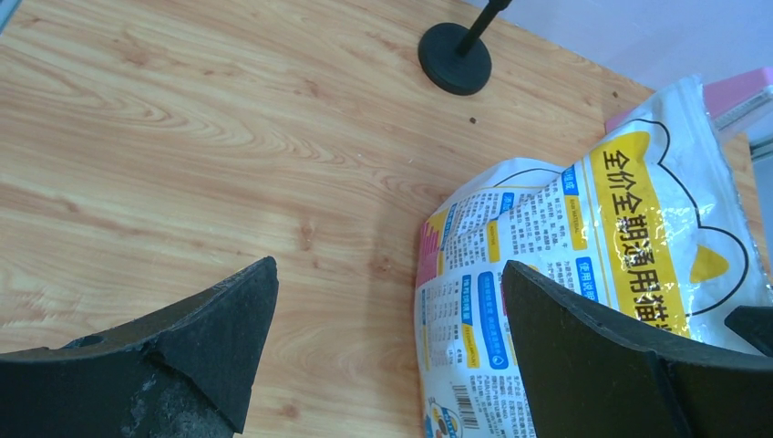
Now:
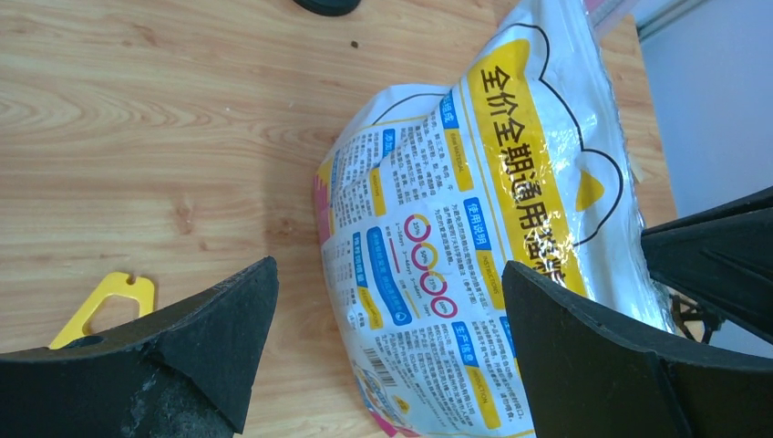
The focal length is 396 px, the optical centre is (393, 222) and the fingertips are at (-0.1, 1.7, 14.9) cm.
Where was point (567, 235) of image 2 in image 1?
[678, 304]
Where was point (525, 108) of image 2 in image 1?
[643, 185]
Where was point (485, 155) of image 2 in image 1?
[601, 221]
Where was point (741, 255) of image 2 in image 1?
out of view
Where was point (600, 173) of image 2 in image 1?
[721, 249]
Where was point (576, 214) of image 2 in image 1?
[690, 286]
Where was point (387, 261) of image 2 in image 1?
[495, 303]
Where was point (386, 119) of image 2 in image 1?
[507, 184]
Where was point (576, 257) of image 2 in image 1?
[688, 327]
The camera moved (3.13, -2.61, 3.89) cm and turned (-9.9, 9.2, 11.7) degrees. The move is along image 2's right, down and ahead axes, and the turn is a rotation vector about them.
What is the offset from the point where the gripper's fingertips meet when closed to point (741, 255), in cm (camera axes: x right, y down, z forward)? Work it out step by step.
Match in image 1: out of view, so can't triangulate
Depth by eye ≈ 17.4 cm
Right of the camera ≈ 15.6 cm
Down from the camera ≈ 1.5 cm
From the fingertips = (right, down, depth) - fingertips = (15.6, 1.5, 17.4) - (-0.1, 1.7, 14.9) = (15.7, -0.2, 2.5) cm
Would the fingertips close on that exact spot? no
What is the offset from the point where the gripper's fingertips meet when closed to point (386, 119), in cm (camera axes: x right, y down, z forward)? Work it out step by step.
Match in image 1: (507, 184)
Lens distortion: small
Corrected for the turn = (507, 184) rotated by (9.9, -9.2, -11.7) degrees = (427, 99)
Shift in x = 427 - 386 = 41 px
Pixels from centre = 427 - 393 = 34 px
Depth = (focal length * move right - pixels from centre * move ahead) / shift = (396 * 3.13 - 34 * 3.89) / 41 = (1239.48 - 132.26) / 41 = 1107.22 / 41 = 27.0 cm
Right of the camera = (x - centre x) * depth / focal length = (386 - 393) * 27.0 / 396 = -0.5 cm
Down from the camera = (y - centre y) * depth / focal length = (119 - 222) * 27.0 / 396 = -7.0 cm
From the fingertips = (right, down, depth) - fingertips = (-0.5, -7.0, 27.0) - (-0.1, 1.7, 14.9) = (-0.4, -8.7, 12.1) cm
Would the fingertips close on that exact spot? no
